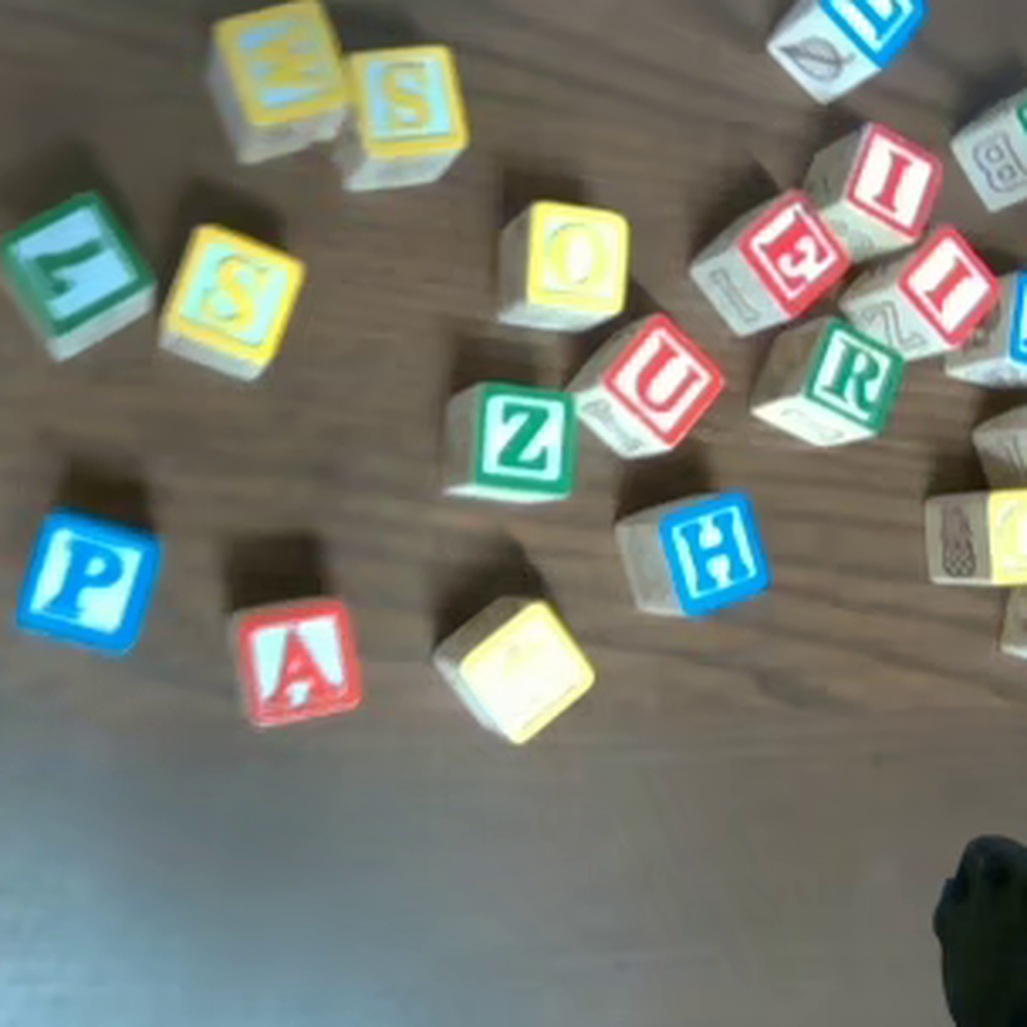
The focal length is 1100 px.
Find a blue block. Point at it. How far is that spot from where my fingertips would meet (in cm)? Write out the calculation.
Where the fingertips would meet: pixel (392, 903), depth ≈ 9.5 cm
Blue block: pixel (99, 559), depth ≈ 28.1 cm
Forward = object depth - fingertip depth = 28.1 - 9.5 = 18.6 cm
Right of the fingertips ≈ -7.7 cm
Down from the fingertips ≈ -2.2 cm
Total distance = sqrt(forward^2 + right^2 + down^2) = sqrt(18.6^2 + (-7.7)^2 + (-2.2)^2) = 20.3 cm
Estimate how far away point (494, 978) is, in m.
0.333
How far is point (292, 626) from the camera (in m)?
0.292
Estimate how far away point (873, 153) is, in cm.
34.4
